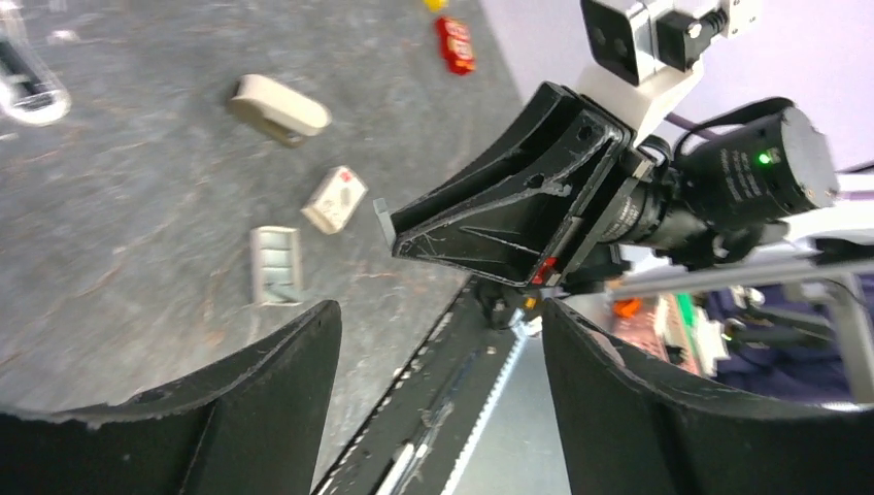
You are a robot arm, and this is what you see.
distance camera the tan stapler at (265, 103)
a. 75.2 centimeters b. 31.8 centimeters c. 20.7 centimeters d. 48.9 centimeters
b
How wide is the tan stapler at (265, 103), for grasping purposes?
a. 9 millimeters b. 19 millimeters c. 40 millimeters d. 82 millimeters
c
